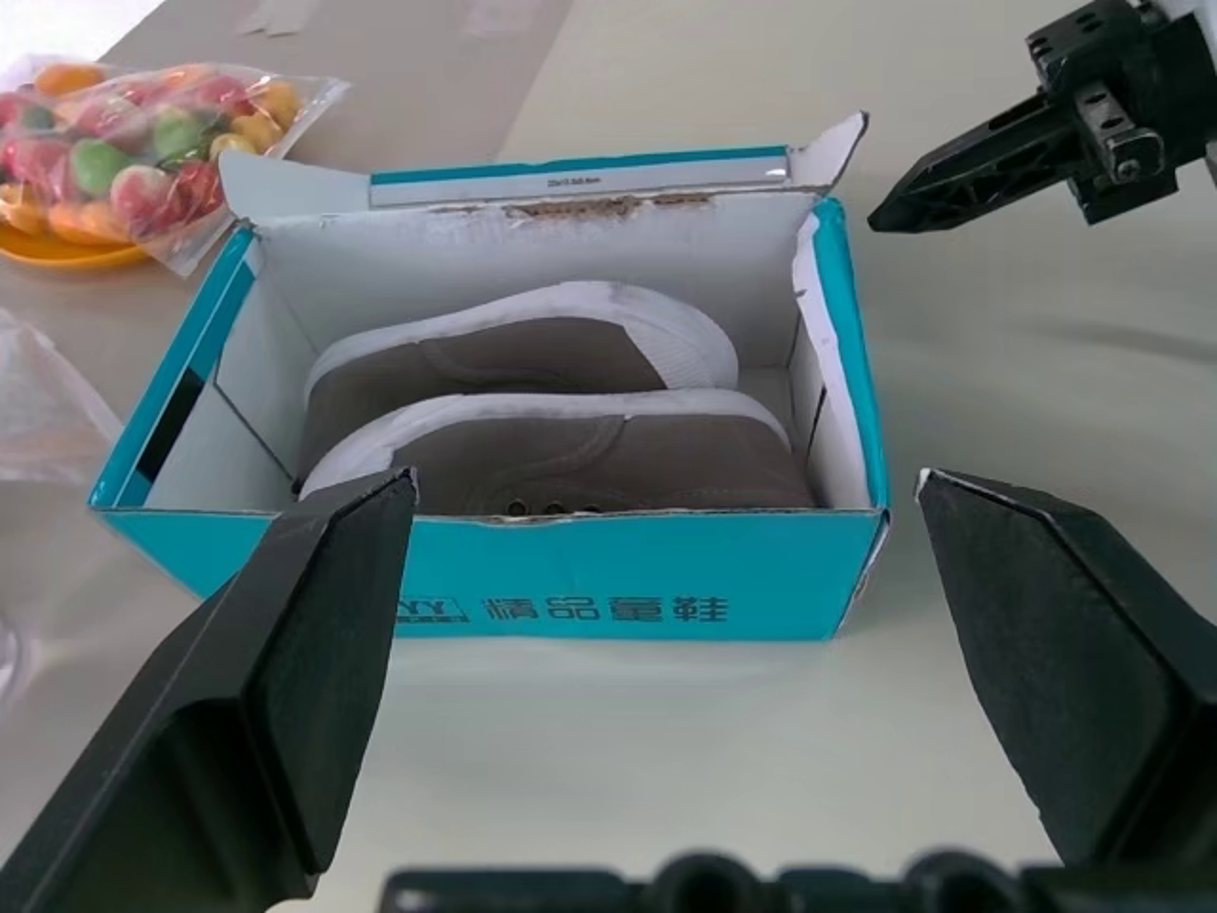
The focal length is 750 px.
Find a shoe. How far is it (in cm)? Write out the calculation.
Pixel: (491, 455)
Edges: (323, 458), (789, 450)
Apparent size = sqrt((789 - 323)^2 + (458 - 450)^2) = 466 px
Physical size ≈ 14.5 cm
Depth = focal length * physical size / apparent size = 750 * 14.5 / 466 = 23.3 cm
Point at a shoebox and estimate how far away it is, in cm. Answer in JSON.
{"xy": [335, 255], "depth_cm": 27.5}
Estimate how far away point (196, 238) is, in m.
0.39
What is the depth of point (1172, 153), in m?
0.23
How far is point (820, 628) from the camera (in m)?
0.23
